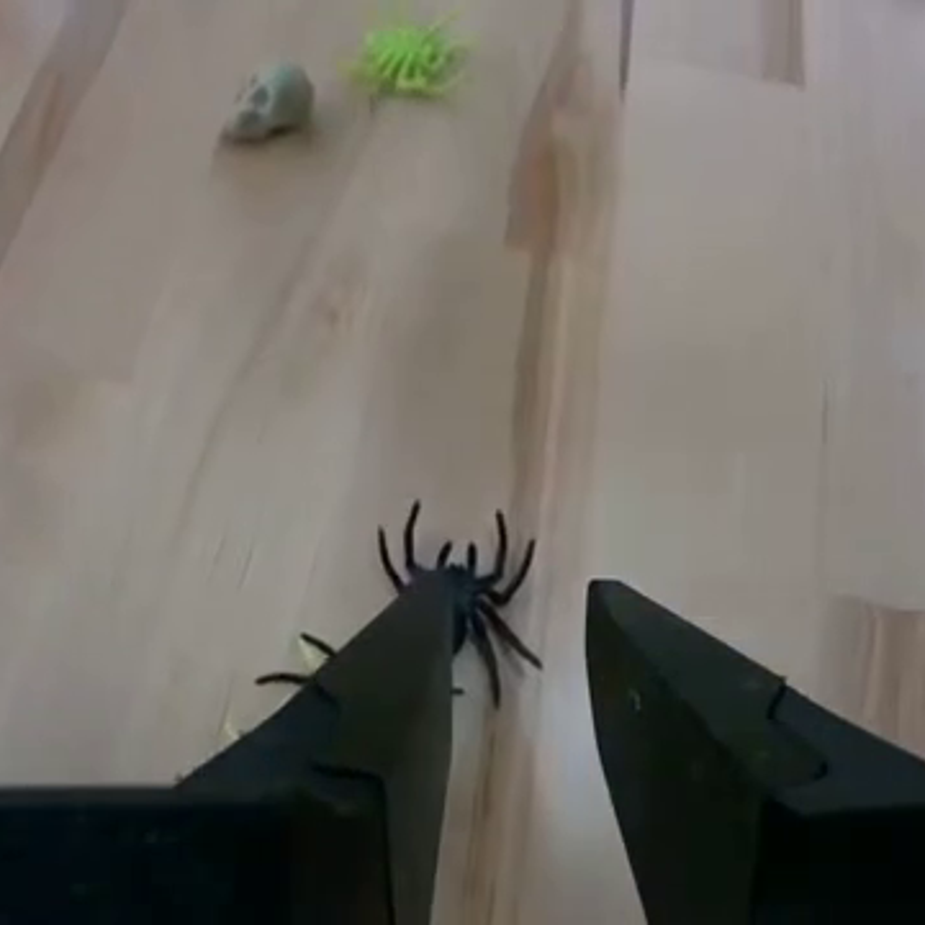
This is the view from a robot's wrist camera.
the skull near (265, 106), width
1.3 cm.
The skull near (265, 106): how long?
2.1 cm.
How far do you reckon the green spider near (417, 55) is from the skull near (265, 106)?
4.0 cm.
